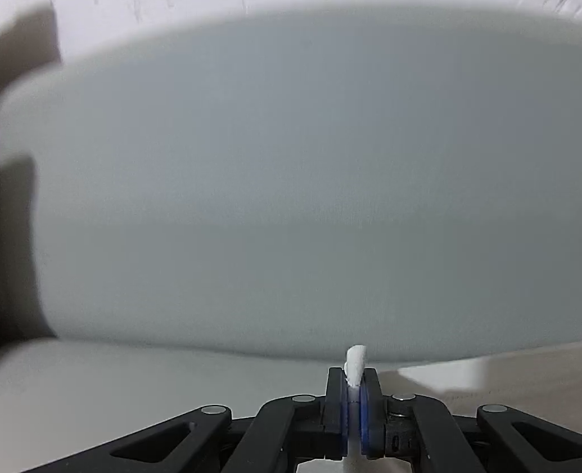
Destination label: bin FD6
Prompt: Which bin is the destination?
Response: Bin FD6

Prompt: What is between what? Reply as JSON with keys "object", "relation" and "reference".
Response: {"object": "white tip", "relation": "between", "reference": "gripper fingers"}

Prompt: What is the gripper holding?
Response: The gripper is holding something white, with its tip sticking up between the fingers.

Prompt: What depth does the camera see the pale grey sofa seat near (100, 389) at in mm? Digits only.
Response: 303

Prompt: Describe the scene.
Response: A black gripper reaches in from the bottom with something white between its fingers. Behind it is a large, smooth grey padded shape, like a cushion or sofa back, above a paler surface. A white background shows along the top.

